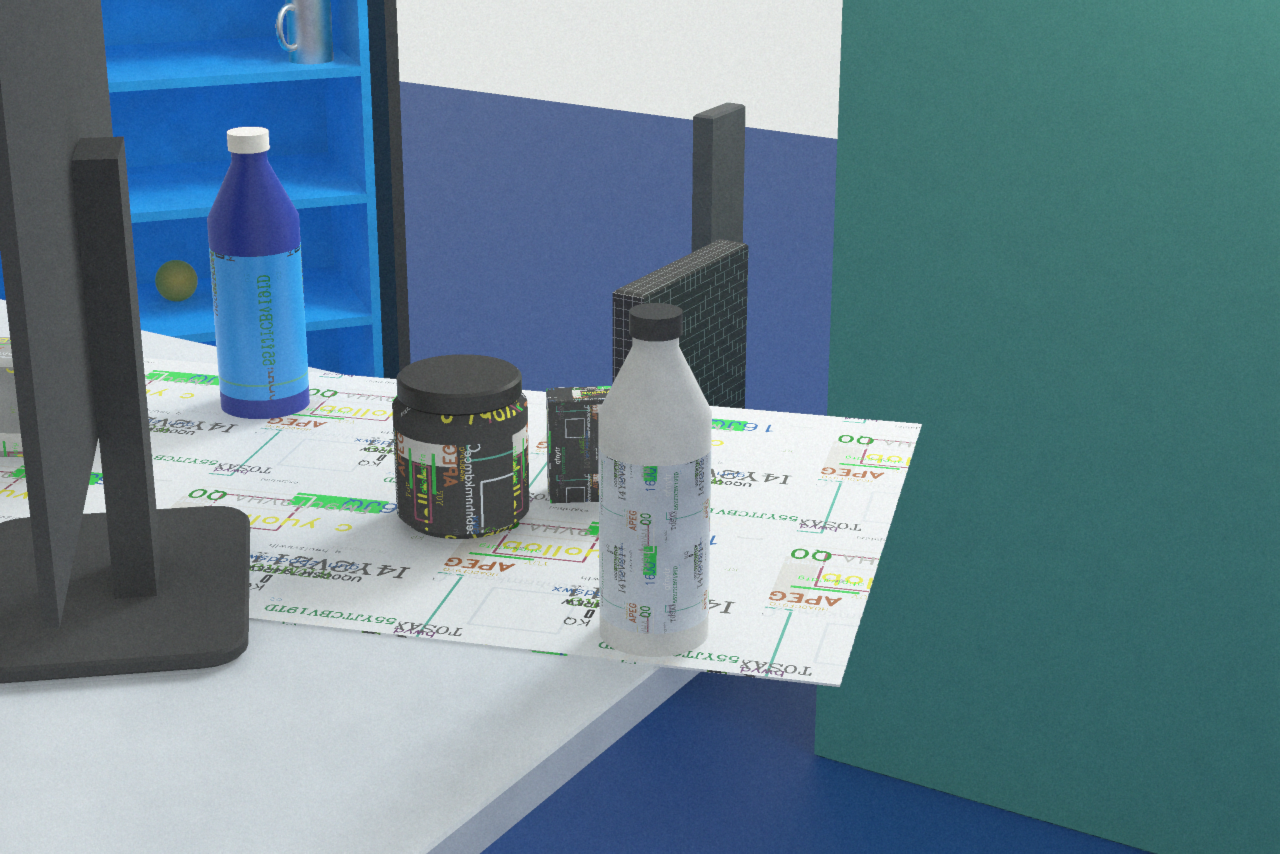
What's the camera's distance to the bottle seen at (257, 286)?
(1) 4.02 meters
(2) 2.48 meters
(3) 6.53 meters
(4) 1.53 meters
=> 4
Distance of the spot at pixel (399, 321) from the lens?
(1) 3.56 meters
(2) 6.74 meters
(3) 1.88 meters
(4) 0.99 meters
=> 1
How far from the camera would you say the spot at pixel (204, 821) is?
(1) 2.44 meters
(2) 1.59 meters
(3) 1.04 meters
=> 3
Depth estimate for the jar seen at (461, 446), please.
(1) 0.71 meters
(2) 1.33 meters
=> 2
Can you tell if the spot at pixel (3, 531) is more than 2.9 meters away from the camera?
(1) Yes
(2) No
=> 2
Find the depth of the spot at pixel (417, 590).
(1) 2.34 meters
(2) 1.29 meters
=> 2
